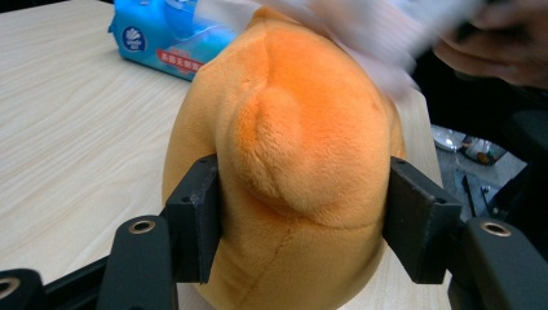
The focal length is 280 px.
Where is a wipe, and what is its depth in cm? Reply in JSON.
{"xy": [381, 39], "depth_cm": 11.0}
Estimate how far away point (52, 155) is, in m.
0.21
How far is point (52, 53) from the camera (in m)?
0.33
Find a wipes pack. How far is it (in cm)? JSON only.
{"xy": [162, 35], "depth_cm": 30.3}
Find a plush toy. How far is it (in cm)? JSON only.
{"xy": [297, 149], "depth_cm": 7.4}
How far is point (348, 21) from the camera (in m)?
0.10
